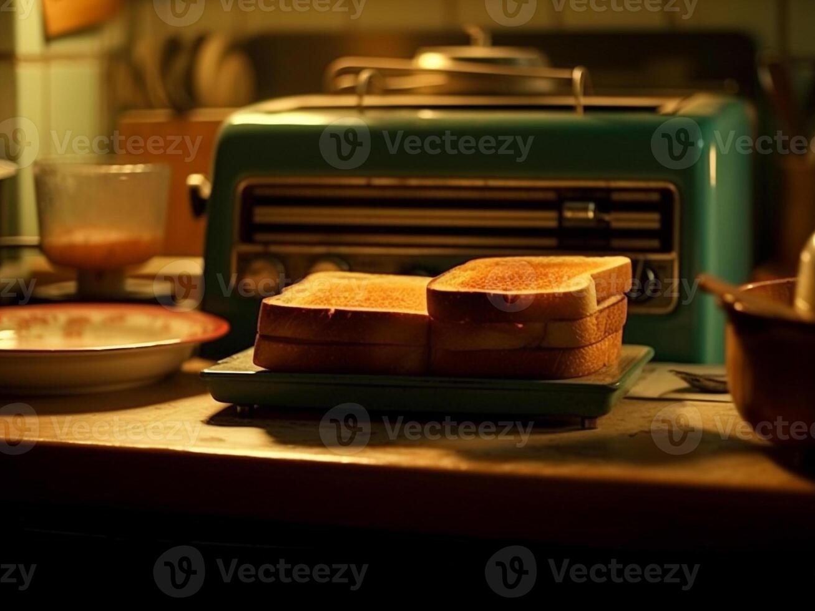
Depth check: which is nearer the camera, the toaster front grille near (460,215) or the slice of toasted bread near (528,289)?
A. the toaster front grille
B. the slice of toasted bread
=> B
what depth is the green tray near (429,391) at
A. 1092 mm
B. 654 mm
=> A
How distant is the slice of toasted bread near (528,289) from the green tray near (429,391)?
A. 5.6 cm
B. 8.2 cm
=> B
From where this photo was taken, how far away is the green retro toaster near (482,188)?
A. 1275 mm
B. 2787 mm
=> A
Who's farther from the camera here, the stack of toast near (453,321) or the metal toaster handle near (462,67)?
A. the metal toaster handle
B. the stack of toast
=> A
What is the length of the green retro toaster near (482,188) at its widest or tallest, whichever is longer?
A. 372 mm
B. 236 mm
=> A
